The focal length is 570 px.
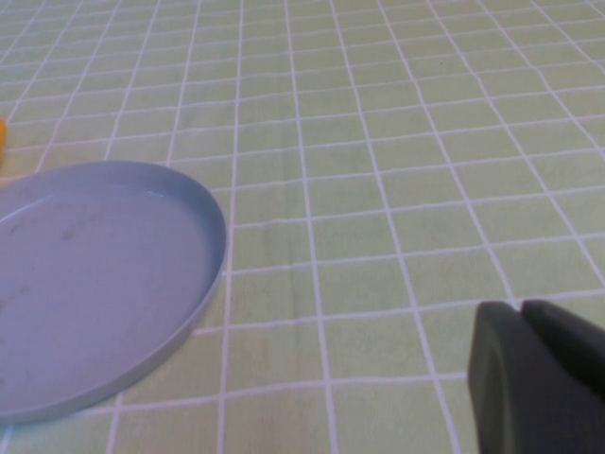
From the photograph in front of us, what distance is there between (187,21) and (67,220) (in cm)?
33.7

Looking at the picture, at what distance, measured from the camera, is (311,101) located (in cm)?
47.3

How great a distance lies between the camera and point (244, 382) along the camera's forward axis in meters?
0.276

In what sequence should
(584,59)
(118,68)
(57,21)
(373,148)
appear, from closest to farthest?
(373,148)
(584,59)
(118,68)
(57,21)

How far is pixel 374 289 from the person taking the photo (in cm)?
31.2

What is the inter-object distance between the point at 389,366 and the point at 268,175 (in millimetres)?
177

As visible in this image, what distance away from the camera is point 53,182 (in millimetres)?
395

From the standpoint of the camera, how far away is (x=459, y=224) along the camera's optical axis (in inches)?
13.60

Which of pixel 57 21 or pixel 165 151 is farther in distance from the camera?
pixel 57 21

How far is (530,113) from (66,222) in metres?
0.338

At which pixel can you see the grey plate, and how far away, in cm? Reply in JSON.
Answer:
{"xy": [204, 274], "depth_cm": 32.9}

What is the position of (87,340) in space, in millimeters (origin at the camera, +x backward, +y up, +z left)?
(-303, -53, 112)

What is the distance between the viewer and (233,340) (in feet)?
0.969

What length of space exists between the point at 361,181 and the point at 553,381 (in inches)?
12.17

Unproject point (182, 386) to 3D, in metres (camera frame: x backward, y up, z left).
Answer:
(-0.277, -0.071, 0.057)

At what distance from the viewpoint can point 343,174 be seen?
394mm

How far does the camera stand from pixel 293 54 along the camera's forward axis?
54.2 cm

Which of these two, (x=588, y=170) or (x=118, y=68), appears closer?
(x=588, y=170)
